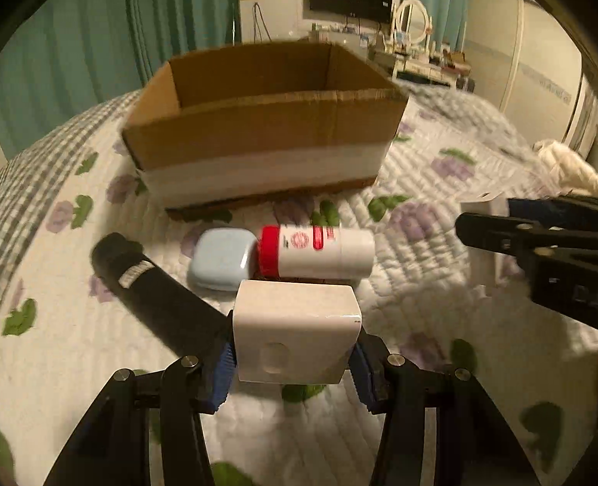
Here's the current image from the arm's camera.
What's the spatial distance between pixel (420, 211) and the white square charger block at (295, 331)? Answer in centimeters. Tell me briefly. Close to 15.9 cm.
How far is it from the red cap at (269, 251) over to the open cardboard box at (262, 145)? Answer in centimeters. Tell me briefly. About 7.4 cm.
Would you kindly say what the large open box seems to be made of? Brown cardboard
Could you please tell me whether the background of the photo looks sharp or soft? The background looks rather soft and lacks fine detail.
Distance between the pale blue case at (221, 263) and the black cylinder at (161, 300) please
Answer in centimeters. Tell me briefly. About 4.9 cm.
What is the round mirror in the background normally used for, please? It is normally used for looking at one's reflection, such as when grooming.
